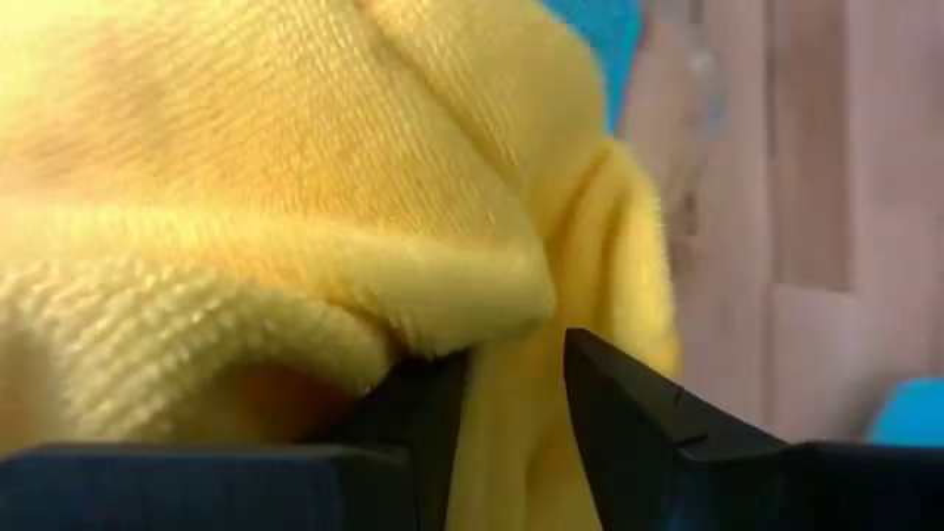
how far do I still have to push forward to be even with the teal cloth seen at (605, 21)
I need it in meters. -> Roughly 0.132 m.
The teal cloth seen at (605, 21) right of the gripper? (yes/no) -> yes
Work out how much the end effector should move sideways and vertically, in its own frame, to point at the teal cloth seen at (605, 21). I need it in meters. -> Right 0.045 m and up 0.087 m.
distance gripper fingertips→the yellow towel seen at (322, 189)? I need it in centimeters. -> 5.7 cm.
